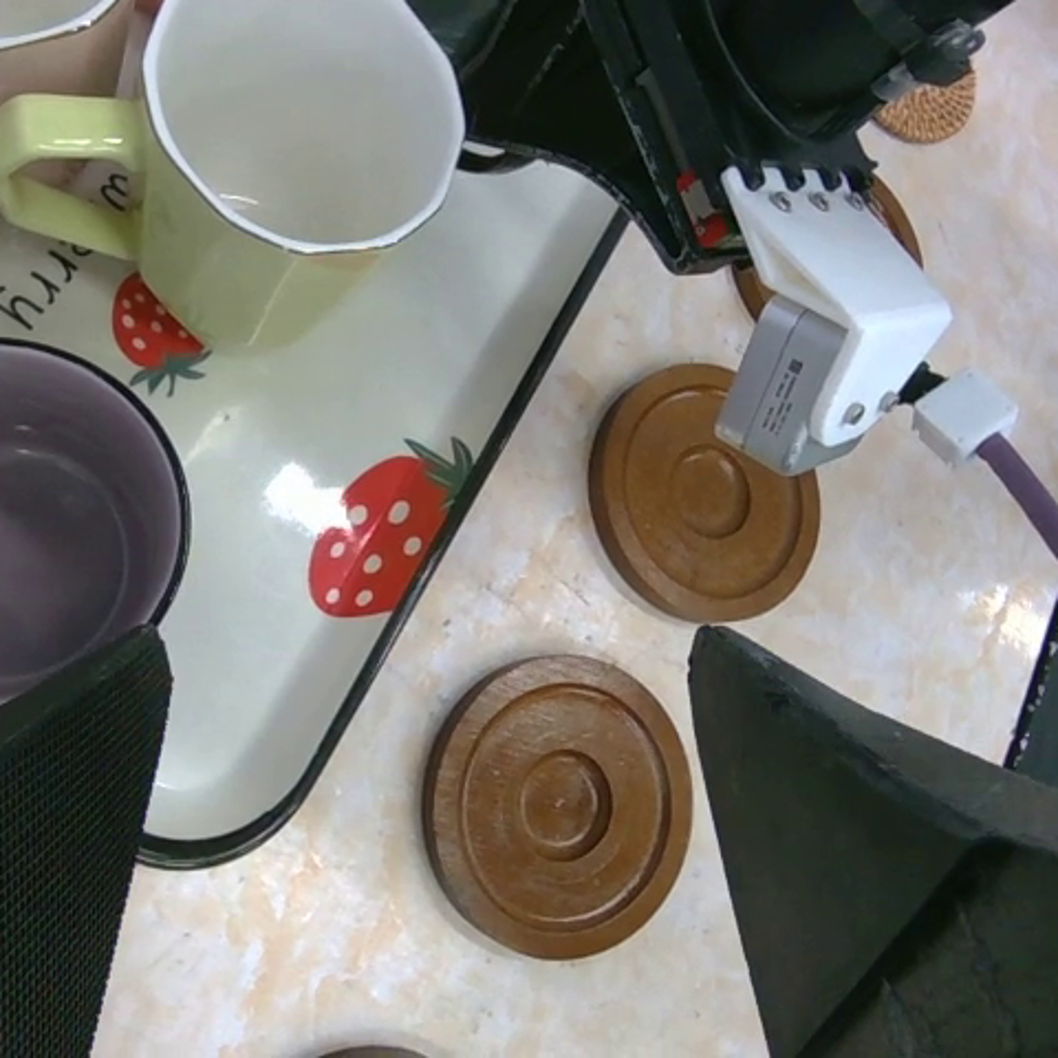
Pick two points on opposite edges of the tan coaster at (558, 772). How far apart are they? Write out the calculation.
True size ≈ 10.7 cm
Edge pixels: (557, 657), (557, 957)
Apparent size = 957 - 657 = 300 px
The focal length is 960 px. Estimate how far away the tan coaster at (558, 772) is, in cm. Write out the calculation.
Distance = focal length · true size / apparent size = 960 · 10.7 / 300 = 34.2 cm
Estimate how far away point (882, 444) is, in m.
0.45
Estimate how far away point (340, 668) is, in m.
0.33
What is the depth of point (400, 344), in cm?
36.2
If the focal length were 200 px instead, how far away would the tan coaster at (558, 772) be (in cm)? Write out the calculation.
Distance = focal length · true size / apparent size = 200 · 10.7 / 300 = 7.1 cm
